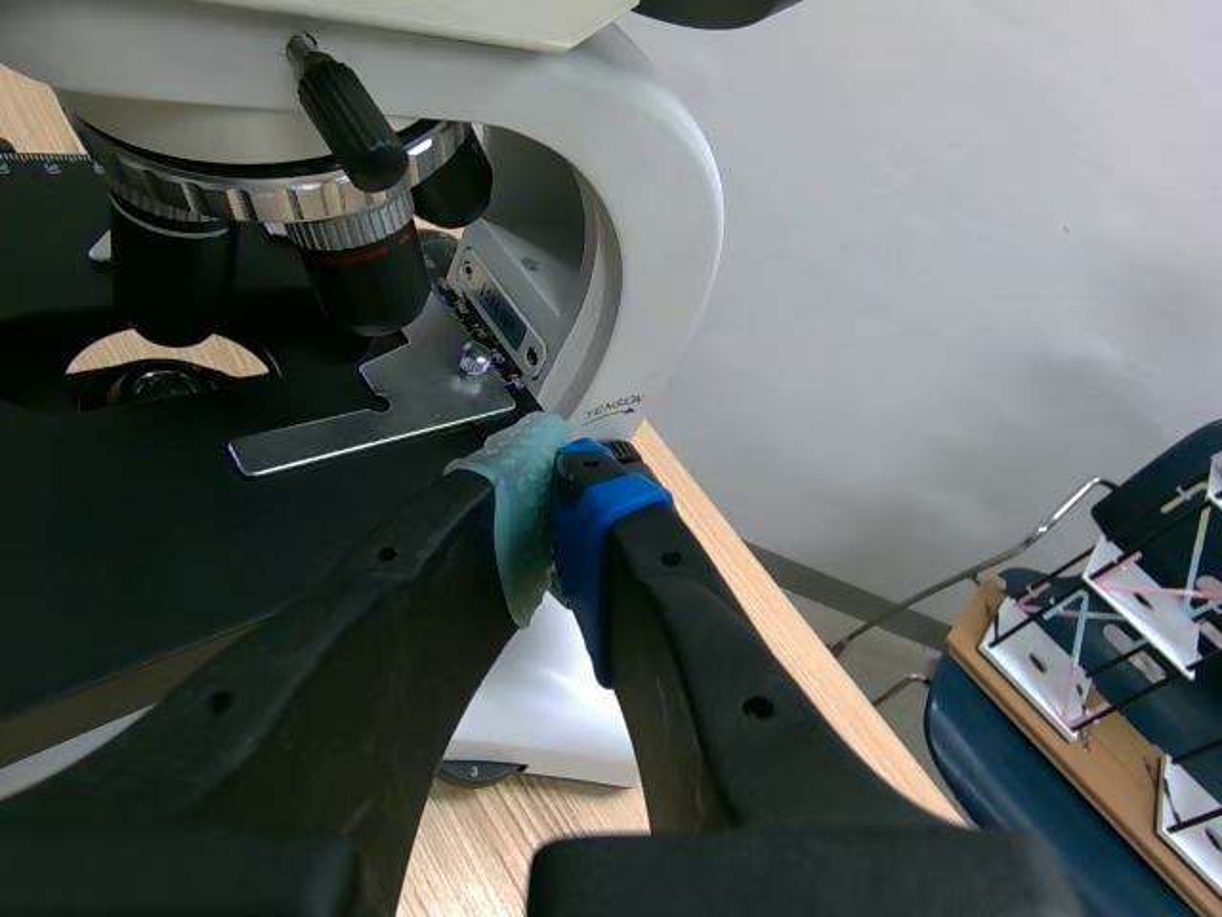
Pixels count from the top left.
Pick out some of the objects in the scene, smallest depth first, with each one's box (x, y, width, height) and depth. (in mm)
1. white microscope: [0, 0, 722, 785], 142 mm
2. blue chair: [924, 655, 269, 262], 902 mm
3. wooden board: [949, 583, 273, 334], 965 mm

